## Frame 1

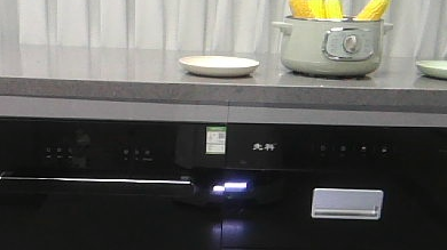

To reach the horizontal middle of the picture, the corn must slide left.
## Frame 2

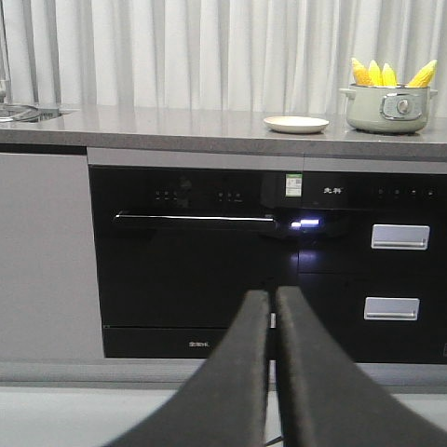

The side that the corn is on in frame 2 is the right.
